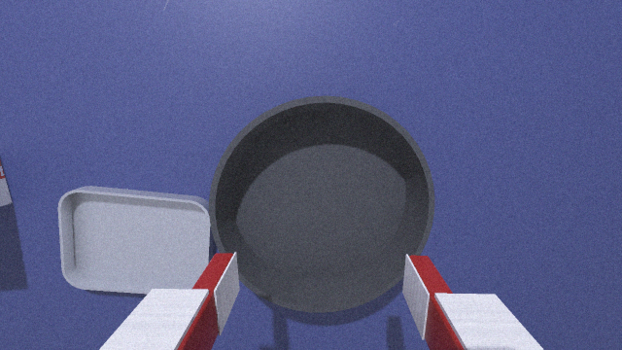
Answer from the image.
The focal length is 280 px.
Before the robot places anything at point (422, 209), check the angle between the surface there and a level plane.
83°

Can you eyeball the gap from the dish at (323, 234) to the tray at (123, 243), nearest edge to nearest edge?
0.011 m

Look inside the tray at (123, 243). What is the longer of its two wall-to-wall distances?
0.088 m

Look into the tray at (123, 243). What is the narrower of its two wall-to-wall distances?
0.064 m

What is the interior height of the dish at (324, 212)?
0.025 m

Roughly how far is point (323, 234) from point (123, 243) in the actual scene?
0.133 m

